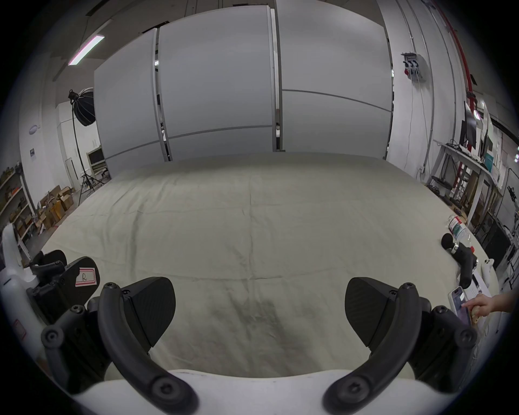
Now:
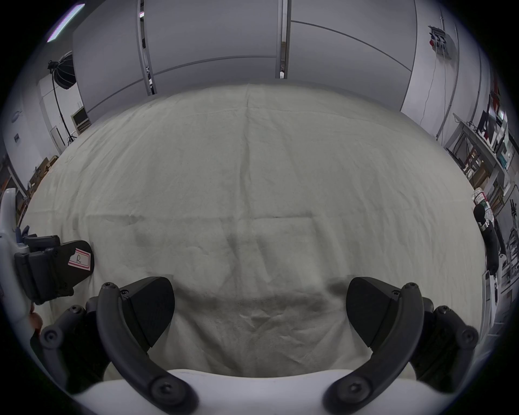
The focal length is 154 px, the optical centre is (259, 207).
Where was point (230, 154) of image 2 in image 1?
[243, 246]
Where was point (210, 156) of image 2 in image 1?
[233, 247]
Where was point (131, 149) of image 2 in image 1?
[178, 232]
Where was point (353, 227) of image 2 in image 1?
[300, 282]
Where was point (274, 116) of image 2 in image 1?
[267, 214]
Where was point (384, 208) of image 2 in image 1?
[323, 271]
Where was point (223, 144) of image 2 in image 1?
[239, 240]
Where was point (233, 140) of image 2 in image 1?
[244, 236]
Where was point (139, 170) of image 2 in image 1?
[191, 251]
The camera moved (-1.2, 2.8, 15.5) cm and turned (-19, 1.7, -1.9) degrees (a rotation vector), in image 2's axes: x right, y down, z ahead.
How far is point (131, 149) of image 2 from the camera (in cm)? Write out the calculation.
Same point in image 1: (178, 232)
Lens distortion: too large to triangulate
Depth by eye ≈ 16.3 cm
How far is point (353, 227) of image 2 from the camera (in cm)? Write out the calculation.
Same point in image 1: (300, 282)
Lens distortion: too large to triangulate
Depth by eye ≈ 10.0 cm
